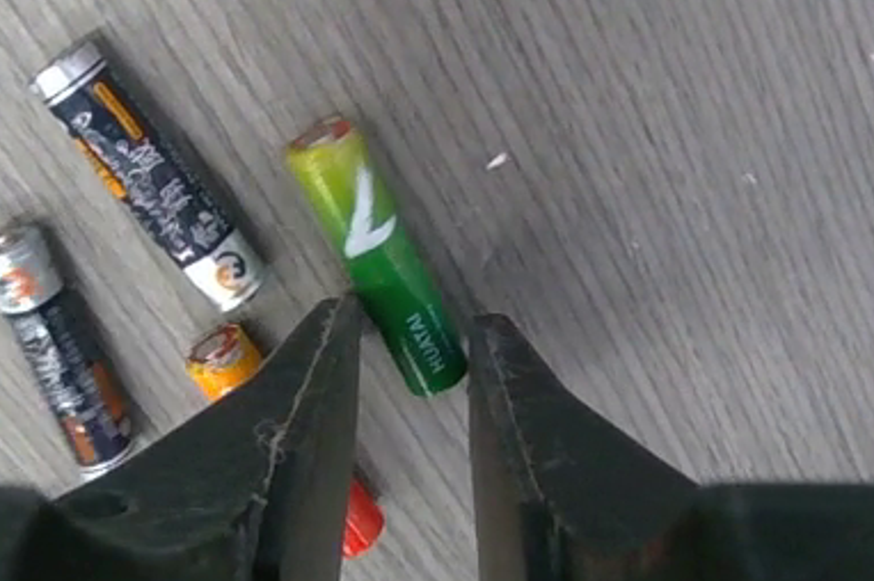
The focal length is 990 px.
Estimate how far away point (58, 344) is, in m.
0.151
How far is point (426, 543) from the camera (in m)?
0.173
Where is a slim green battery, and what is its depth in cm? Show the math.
Position in the image: (353, 202)
Endpoints: (313, 127), (443, 387)
Apparent size = sqrt((443 - 313)^2 + (387 - 127)^2) = 291 px
Real size: about 4.4 cm
Distance = focal length * real size / apparent size = 990 * 4.4 / 291 = 15.0 cm
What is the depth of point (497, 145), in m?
0.142
